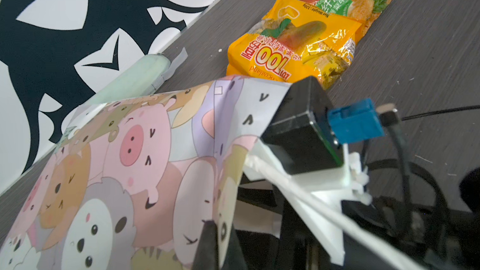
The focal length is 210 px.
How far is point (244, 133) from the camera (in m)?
0.09
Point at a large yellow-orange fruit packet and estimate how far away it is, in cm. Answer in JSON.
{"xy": [301, 42], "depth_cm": 30.3}
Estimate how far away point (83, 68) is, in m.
0.40
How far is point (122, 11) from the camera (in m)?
0.40
